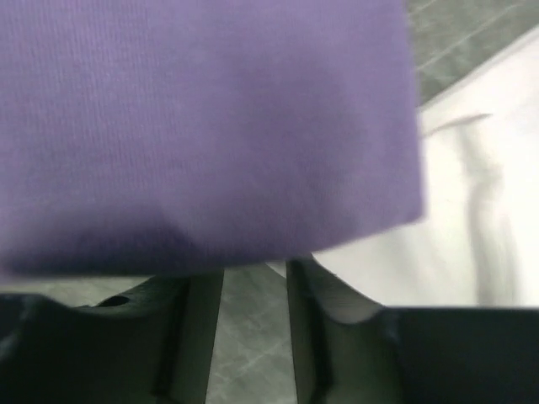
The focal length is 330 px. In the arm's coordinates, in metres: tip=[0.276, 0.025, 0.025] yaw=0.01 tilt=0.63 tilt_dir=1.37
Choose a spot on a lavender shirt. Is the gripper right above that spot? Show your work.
Lavender shirt: at (184, 136)
Spot straight below the gripper: (251, 229)
Error right in the image ≈ -0.021 m
Error up in the image ≈ 0.052 m
Image right, in the arm's axes = (cos(yaw), sin(yaw)) = (cos(0.01), sin(0.01)) = (1.000, 0.010)
Image up, in the arm's axes = (-sin(yaw), cos(yaw)) = (-0.010, 1.000)
Move = error right × image right + error up × image up = -0.021 × (1.000, 0.010) + 0.052 × (-0.010, 1.000) = (-0.022, 0.052) m
Target = tip + move = (0.276, 0.025) + (-0.022, 0.052) = (0.254, 0.077) m
Length of the move = √((-0.022)² + 0.052²) = 0.056 m
Lined up (within 0.02 m)? 0.056 ≥ 0.02, so no
